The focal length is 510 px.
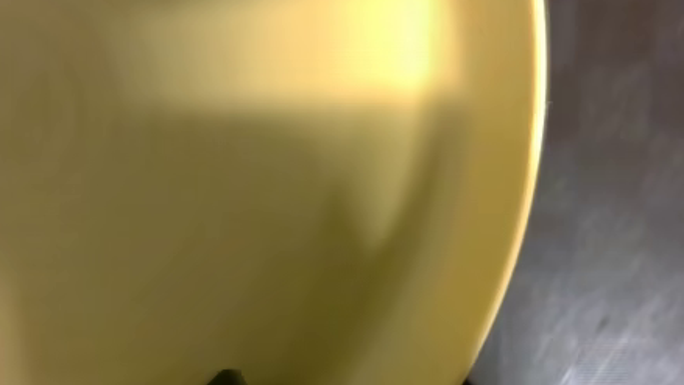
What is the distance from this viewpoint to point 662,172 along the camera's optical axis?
0.09 m

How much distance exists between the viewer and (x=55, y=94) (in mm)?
92

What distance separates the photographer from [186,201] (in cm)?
9.2

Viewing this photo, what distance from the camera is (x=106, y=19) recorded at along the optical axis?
9.0 centimetres

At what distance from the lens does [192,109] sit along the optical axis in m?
0.09

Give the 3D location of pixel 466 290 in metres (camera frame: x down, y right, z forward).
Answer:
(0.016, 0.021, 0.084)

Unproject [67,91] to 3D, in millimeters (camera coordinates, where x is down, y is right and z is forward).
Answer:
(-18, -50, 92)

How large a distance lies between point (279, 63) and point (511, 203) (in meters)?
0.05

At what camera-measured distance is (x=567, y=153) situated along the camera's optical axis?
91mm

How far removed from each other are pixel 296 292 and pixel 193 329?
0.069 ft

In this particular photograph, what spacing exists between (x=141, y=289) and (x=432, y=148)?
0.194ft

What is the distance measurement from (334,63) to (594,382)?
75 mm

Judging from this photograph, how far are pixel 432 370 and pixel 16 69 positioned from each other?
3.59 inches

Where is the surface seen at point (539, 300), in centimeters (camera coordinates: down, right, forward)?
(2.0, 3.6, 9.3)

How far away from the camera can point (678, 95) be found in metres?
0.09

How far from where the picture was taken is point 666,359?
0.300ft

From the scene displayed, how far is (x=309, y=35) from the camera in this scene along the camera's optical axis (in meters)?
0.09
